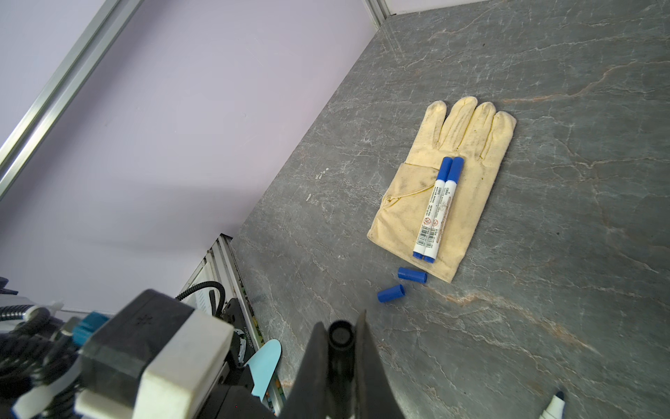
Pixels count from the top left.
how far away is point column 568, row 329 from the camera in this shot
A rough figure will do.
Roughly 207 mm from the viewpoint.
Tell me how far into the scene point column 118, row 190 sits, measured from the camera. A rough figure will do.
I'd estimate 497 mm.
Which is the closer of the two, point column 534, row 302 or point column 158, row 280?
Point column 534, row 302 is the nearer one.
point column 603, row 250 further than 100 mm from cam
yes
